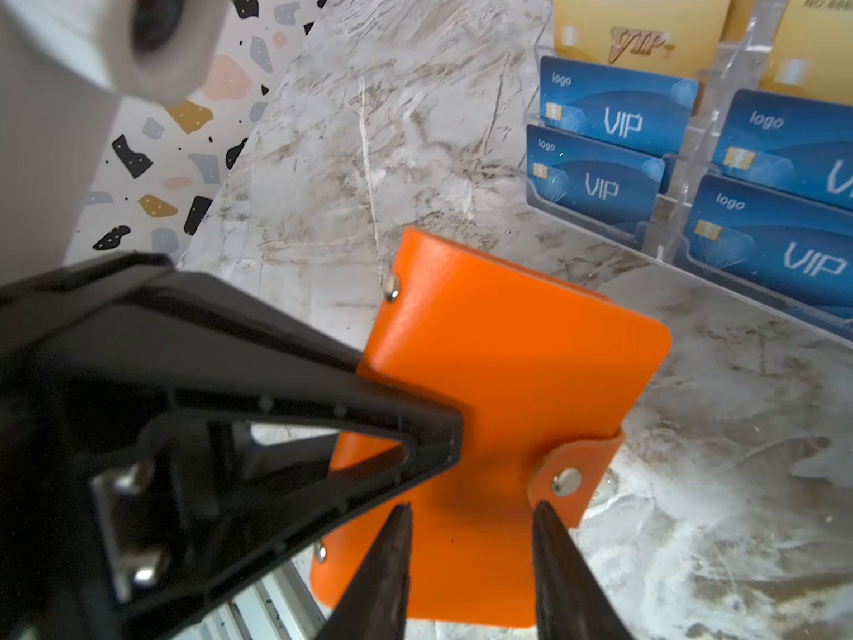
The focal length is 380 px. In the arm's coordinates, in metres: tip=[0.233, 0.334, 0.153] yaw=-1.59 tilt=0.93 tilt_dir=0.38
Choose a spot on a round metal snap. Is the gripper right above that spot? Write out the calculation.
Round metal snap: at (565, 482)
Going straight down, the gripper lands at: (501, 514)
Offset right in the picture ~ 0.019 m
Offset up in the picture ~ 0.008 m
Picture right, in the arm's axes = (cos(yaw), sin(yaw)) = (cos(-1.59), sin(-1.59)) = (-0.019, -1.000)
Picture up, in the arm's axes = (-sin(yaw), cos(yaw)) = (1.000, -0.019)
Move = offset right * picture right + offset up * picture up = 0.019 * (-0.019, -1.000) + 0.008 * (1.000, -0.019) = (0.008, -0.019) m
Target = tip + move = (0.233, 0.334) + (0.008, -0.019) = (0.241, 0.315) m
Distance to move = sqrt(0.008**2 + (-0.019)**2) = 0.021 m
Lined up (within 0.02 m)? 0.021 >= 0.02, so no
